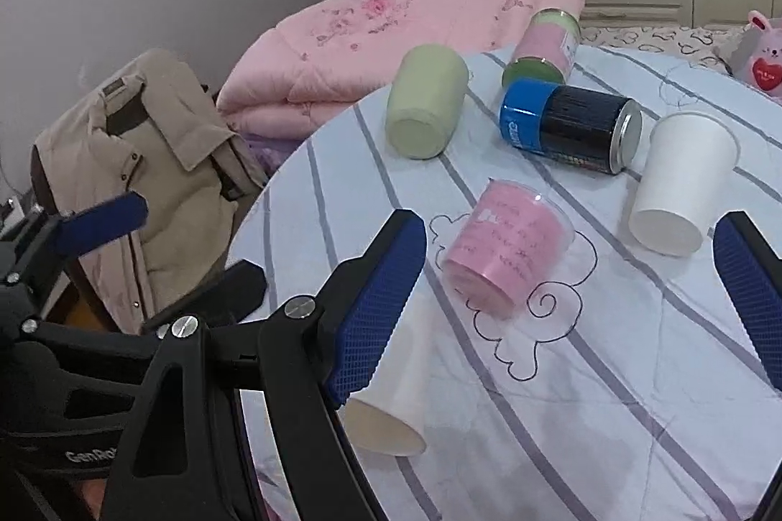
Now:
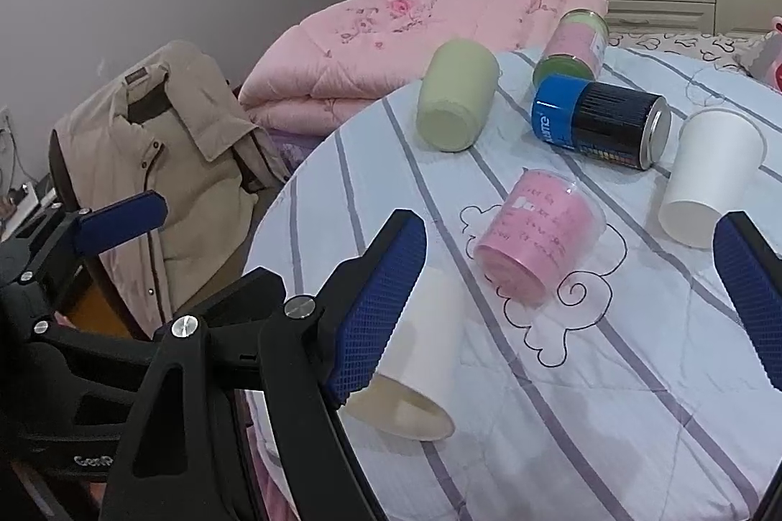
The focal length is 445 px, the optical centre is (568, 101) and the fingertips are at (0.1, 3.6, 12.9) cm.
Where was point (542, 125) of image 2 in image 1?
[510, 131]
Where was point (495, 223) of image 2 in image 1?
[461, 235]
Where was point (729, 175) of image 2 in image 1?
[702, 180]
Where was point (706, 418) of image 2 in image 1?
[680, 431]
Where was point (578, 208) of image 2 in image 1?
[544, 218]
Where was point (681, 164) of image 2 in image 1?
[651, 170]
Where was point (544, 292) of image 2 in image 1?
[512, 304]
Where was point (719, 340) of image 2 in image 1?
[693, 351]
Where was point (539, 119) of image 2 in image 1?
[507, 125]
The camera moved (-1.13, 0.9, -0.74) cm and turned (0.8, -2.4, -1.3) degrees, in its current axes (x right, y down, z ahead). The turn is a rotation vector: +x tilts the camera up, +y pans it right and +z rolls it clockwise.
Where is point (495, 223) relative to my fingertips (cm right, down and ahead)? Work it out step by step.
Same point in image 1: (461, 235)
Lens distortion: too large to triangulate
Depth by eye: about 26.6 cm
Right of the camera: about -4.5 cm
Down from the camera: about 7.6 cm
Offset = (right, down, depth) - fingertips = (-4.5, 7.6, 26.6) - (0.1, 3.6, 12.9) = (-4.6, 4.0, 13.7) cm
Would closing now pinch that exact spot? no
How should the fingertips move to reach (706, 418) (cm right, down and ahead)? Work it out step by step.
Same point in image 1: (680, 431)
Lens distortion: too large to triangulate
Depth by eye: about 18.3 cm
Right of the camera: about 7.3 cm
Down from the camera: about 16.9 cm
Offset = (right, down, depth) - fingertips = (7.3, 16.9, 18.3) - (0.1, 3.6, 12.9) = (7.2, 13.3, 5.4) cm
Would closing now pinch that exact spot? no
